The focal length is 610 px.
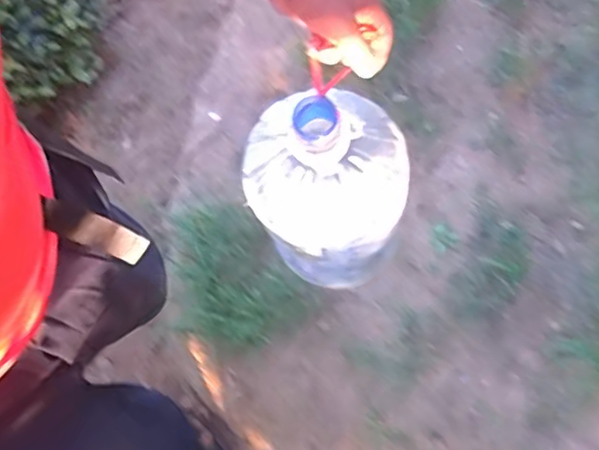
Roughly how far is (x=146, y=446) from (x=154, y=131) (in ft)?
3.173

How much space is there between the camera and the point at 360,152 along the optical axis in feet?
2.523

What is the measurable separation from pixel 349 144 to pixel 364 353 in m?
0.619

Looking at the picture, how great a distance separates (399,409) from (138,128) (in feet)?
3.197

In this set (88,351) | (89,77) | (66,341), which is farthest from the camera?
(89,77)

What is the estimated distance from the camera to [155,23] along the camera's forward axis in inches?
70.11

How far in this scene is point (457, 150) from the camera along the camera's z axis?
1458 millimetres

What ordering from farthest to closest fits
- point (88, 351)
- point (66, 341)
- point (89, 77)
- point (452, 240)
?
point (89, 77)
point (452, 240)
point (88, 351)
point (66, 341)

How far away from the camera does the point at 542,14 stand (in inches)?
64.20

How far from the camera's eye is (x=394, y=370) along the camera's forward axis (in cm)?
121.8

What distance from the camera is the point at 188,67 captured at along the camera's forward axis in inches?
67.38

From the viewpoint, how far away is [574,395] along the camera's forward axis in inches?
48.00

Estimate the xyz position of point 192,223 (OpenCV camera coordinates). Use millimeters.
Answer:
(-232, -4, 1322)

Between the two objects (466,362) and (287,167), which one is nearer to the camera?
(287,167)

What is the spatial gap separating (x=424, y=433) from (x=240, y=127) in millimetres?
804

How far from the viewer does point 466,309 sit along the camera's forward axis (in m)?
1.280

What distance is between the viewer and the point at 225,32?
67.04 inches

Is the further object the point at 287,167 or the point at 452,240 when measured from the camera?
the point at 452,240

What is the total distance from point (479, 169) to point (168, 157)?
776mm

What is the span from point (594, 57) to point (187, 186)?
3.477ft

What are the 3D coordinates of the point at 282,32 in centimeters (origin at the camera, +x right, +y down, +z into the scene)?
(-4.5, -50.4, 159.9)

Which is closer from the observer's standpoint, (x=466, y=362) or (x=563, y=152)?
(x=466, y=362)

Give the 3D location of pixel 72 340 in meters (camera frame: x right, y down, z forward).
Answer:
(-0.245, 0.124, 0.659)
